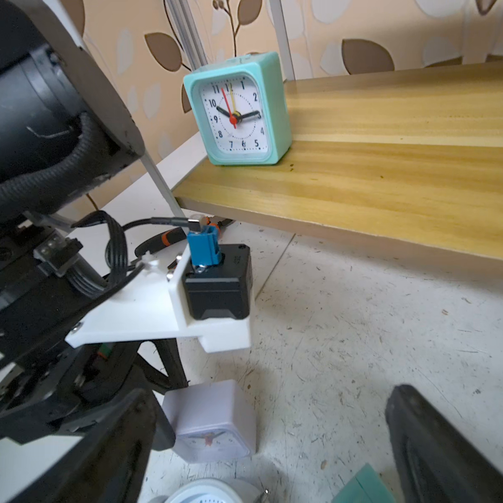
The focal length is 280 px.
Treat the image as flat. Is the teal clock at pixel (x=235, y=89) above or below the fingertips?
Above
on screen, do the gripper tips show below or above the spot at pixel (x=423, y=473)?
Above
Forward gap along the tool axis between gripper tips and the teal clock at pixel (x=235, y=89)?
5.5 inches
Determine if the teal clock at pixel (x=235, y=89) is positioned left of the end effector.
Yes
